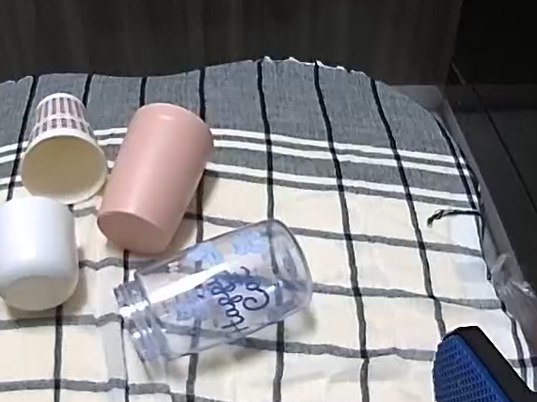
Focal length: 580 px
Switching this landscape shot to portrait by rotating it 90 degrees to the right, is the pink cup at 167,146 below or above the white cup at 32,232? below
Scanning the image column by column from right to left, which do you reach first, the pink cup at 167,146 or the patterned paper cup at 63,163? the pink cup
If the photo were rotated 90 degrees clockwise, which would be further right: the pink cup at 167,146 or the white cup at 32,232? the pink cup
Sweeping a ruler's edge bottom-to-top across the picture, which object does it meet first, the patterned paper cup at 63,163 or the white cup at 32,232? the white cup
